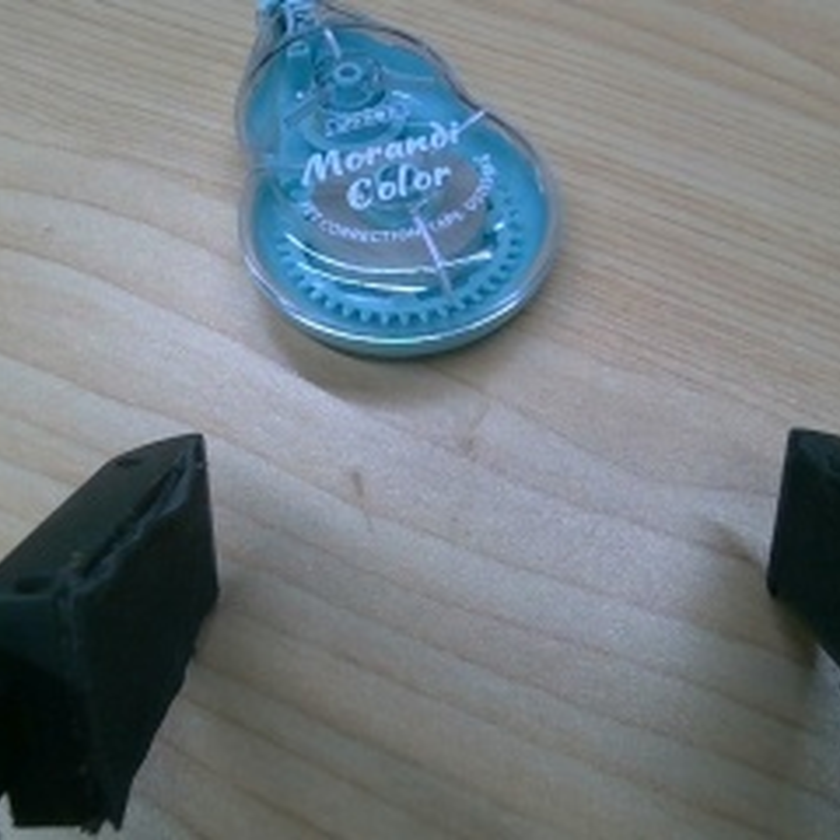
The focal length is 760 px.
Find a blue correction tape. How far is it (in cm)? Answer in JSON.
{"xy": [397, 208], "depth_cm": 11.7}
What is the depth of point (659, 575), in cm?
10.4
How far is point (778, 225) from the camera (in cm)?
13.6
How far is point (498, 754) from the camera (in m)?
0.093
